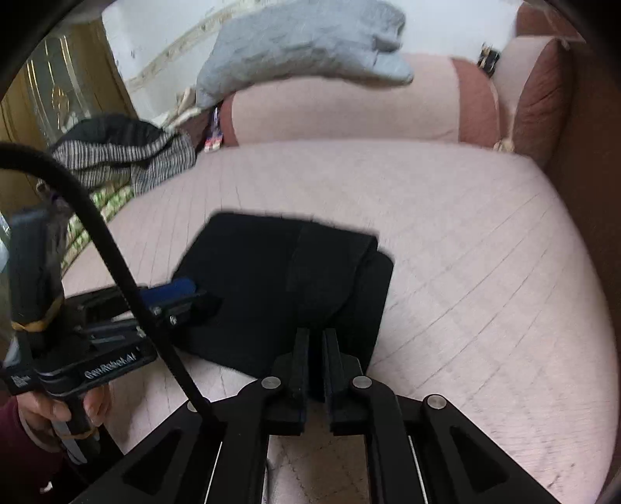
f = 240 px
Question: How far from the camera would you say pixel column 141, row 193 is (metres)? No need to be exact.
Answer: 0.60 meters

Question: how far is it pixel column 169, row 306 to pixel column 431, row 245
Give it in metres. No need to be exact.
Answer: 0.25 meters

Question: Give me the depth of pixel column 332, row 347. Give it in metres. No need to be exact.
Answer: 0.10 meters

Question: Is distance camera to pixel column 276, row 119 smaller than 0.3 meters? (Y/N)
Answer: N

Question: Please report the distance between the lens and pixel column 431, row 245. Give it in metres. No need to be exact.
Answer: 0.24 meters

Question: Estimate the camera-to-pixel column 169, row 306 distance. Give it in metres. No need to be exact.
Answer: 0.14 meters

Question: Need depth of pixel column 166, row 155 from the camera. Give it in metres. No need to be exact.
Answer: 0.61 meters

